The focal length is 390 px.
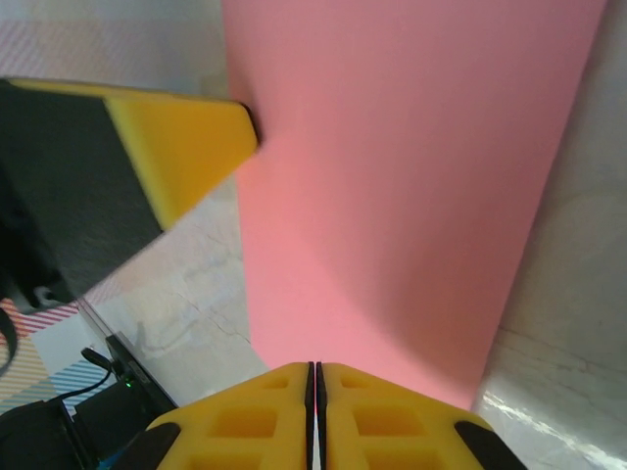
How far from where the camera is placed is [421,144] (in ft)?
0.266

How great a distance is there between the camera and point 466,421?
0.061m

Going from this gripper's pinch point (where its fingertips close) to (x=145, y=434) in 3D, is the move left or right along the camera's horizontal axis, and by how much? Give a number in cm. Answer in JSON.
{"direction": "left", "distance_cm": 2.7}

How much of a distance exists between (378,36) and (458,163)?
0.031 metres

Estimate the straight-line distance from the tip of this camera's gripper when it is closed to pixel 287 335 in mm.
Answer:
61

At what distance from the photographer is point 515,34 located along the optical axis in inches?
2.43

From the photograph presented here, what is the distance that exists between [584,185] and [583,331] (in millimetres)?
28

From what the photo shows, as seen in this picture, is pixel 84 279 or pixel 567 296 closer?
pixel 567 296

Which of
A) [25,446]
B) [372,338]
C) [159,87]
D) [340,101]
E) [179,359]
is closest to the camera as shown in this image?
[340,101]

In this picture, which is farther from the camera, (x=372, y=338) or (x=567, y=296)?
(x=372, y=338)

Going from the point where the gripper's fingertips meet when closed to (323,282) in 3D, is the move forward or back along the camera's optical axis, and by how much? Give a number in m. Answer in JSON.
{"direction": "forward", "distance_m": 0.031}

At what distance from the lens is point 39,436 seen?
332 millimetres

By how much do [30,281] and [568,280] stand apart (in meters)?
0.137

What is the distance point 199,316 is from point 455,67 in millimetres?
191

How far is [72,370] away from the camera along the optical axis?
25.25 inches

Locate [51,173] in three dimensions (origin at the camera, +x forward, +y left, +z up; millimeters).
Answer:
(94, 63, 15)

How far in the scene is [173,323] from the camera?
0.264 m

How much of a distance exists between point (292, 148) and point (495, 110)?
57mm

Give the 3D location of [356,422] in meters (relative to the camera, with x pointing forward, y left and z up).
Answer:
(0.067, -0.008, -0.032)

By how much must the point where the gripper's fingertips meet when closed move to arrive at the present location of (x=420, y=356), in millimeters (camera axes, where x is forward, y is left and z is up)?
(11, -29, 2)

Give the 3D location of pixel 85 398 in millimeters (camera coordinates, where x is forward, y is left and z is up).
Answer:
(392, 230, -166)

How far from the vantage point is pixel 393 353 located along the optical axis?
111 mm

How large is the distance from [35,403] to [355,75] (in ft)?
1.404

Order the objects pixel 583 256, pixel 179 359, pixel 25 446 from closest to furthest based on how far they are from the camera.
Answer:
pixel 583 256 → pixel 179 359 → pixel 25 446

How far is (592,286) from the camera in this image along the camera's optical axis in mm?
67

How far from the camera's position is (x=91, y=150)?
0.093 m

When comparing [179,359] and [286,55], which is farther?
[179,359]
